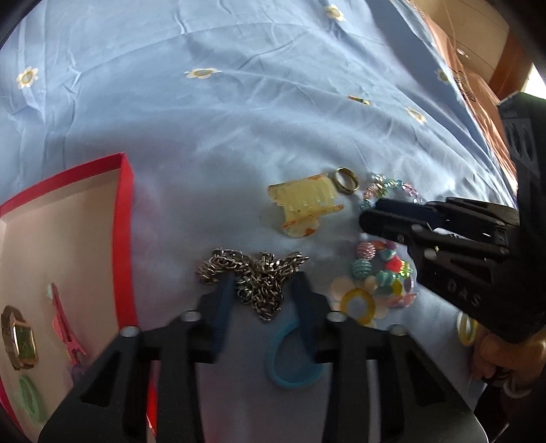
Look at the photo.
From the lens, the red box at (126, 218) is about 12.1 cm away.
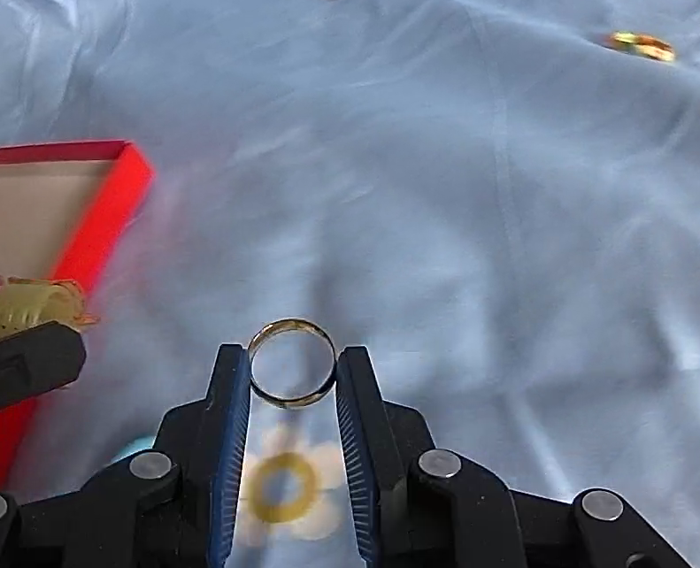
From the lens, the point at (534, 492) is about 14.3 cm away.
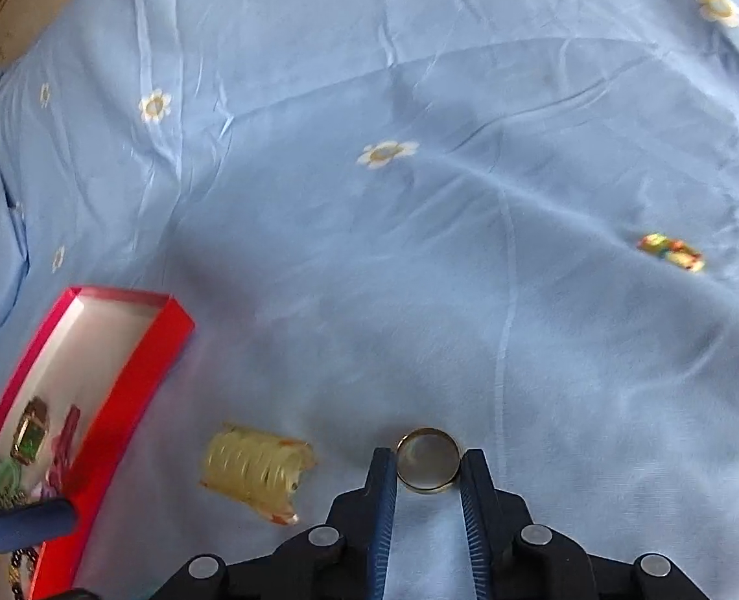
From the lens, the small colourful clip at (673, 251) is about 13.2 cm away.
